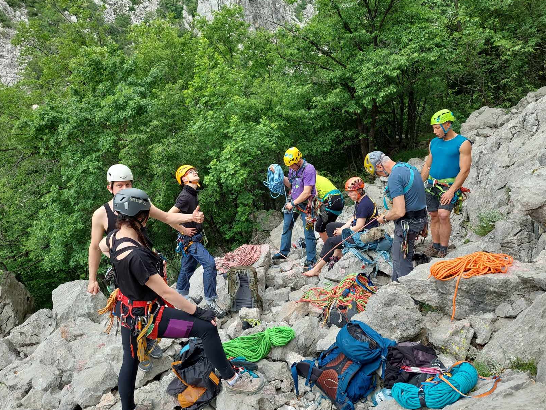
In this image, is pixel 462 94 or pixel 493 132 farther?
pixel 462 94

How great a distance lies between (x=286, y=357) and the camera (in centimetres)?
356

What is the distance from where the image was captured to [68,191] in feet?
32.6

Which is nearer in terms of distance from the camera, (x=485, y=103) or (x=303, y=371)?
(x=303, y=371)

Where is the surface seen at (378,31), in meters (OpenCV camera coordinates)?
(3.28, -5.42, 10.48)

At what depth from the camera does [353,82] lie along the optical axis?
35.6ft

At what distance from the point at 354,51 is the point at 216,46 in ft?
29.6

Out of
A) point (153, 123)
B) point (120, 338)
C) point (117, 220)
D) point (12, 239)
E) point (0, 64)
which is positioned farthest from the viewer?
point (0, 64)

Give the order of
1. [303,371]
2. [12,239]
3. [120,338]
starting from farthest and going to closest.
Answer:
1. [12,239]
2. [120,338]
3. [303,371]

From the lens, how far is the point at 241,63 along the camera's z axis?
635 inches

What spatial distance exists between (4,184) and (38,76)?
12.2 meters

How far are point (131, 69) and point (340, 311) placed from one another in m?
11.4

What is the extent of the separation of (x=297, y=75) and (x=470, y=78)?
7.78 meters

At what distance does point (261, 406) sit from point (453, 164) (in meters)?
3.94

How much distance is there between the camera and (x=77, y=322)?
5.21 m

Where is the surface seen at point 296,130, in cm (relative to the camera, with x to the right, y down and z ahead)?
(92, -293, 1305)

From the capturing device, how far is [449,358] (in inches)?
119

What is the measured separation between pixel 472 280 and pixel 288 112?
9.14m

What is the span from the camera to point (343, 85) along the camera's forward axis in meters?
11.3

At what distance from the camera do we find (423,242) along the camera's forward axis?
19.2ft

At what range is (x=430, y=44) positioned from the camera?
956 cm

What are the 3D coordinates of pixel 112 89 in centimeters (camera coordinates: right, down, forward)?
(-543, -388, 1120)

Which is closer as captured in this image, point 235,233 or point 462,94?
point 235,233
